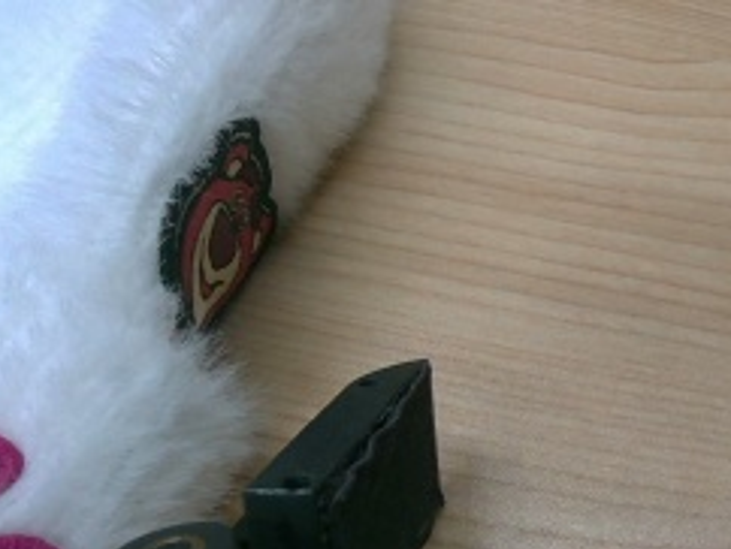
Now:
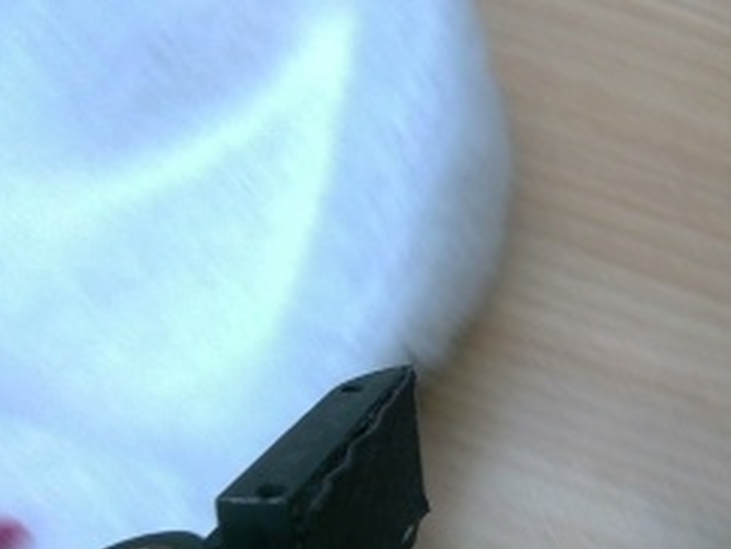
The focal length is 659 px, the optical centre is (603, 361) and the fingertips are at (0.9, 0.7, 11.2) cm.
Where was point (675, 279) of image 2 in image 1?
[585, 99]
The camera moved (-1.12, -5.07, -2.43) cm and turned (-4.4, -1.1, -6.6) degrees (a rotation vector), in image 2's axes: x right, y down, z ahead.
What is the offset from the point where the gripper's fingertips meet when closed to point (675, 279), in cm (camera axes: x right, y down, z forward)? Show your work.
Same point in image 1: (585, 99)
Lens distortion: small
Without the rotation = (585, 99) rotated by (4.4, 1.1, 6.6) degrees = (631, 39)
Shift in y = 39 − 279 = -240 px
Pixels from centre = 39 − 361 = -322 px
Depth = (focal length × move down − pixels from centre × move ahead) ÷ shift = (659 × (-5.07) − (-322) × (-2.43)) ÷ (-240) = (-3341.13 − 782.46) ÷ (-240) = -4123.59 ÷ (-240) = 17.2 cm
Right of the camera = (x − centre x) × depth ÷ focal length = (675 − 603) × 17.2 ÷ 659 = 1.9 cm
Down from the camera = (y − centre y) × depth ÷ focal length = (279 − 361) × 17.2 ÷ 659 = -2.1 cm
Offset = (right, down, depth) − fingertips = (1.9, -2.1, 17.2) − (0.9, 0.7, 11.2) = (1.0, -2.8, 6.0) cm
If I closed now, would that point be between the fingertips? no
